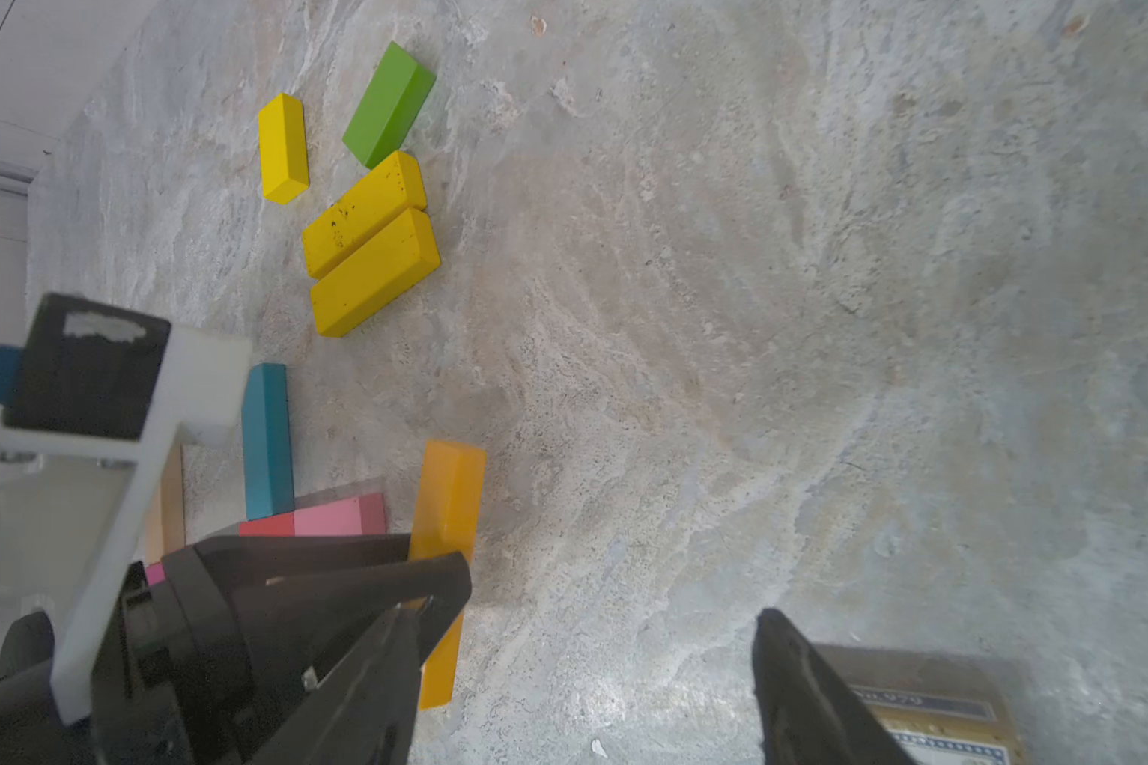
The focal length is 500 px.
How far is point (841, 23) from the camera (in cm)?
17.8
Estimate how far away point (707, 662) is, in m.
0.18
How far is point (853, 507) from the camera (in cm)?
16.6
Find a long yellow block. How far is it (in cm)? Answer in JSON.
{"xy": [453, 467], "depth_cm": 19.4}
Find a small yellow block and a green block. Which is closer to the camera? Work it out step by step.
Small yellow block: pixel (283, 130), depth ≈ 33.1 cm
Green block: pixel (398, 89), depth ≈ 27.4 cm
Depths: 27.4 < 33.1
Answer: green block
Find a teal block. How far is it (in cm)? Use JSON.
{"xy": [263, 404], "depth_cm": 31.8}
